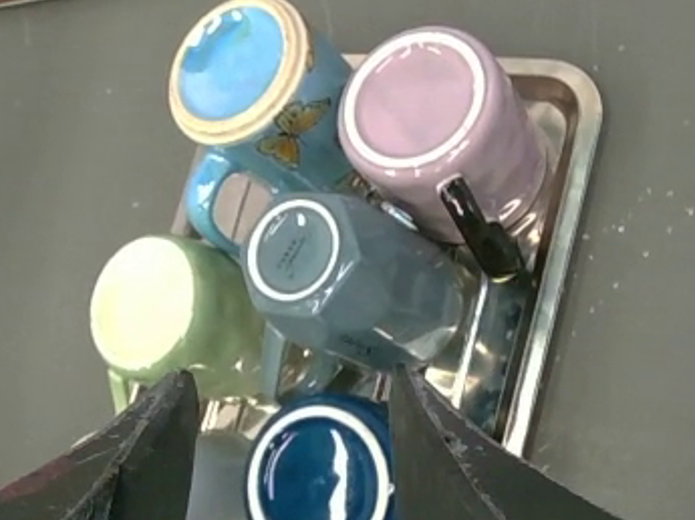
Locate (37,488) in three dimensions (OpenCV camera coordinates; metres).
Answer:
(-0.035, 0.026, 0.087)

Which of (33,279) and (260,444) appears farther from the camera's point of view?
(33,279)

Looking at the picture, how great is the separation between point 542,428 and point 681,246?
111 mm

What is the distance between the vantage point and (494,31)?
1.532 feet

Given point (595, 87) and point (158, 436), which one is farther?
point (595, 87)

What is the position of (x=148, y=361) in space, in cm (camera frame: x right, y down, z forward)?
(-10.3, 5.3, 40.3)

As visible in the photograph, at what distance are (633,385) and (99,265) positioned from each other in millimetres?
368

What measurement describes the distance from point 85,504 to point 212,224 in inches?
13.27

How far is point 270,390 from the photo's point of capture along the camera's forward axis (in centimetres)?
40.2

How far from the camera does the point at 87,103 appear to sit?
2.019ft

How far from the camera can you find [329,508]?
341 millimetres

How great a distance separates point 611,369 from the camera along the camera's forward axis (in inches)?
15.24

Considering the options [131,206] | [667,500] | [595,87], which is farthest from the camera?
[131,206]

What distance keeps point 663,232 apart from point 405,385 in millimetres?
300

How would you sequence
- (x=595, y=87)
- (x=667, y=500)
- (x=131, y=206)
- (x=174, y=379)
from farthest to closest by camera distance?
(x=131, y=206)
(x=595, y=87)
(x=667, y=500)
(x=174, y=379)

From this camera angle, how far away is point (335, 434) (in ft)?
1.14

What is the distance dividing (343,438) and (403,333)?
0.07 m

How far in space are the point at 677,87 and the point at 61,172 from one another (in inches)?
17.26

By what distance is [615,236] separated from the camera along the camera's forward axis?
0.40 m

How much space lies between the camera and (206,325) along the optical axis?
0.40m

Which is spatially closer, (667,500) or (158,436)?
(158,436)

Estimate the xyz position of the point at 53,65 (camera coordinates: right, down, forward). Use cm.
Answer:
(-24.5, -16.2, 64.8)

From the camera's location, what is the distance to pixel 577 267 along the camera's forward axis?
1.339 feet
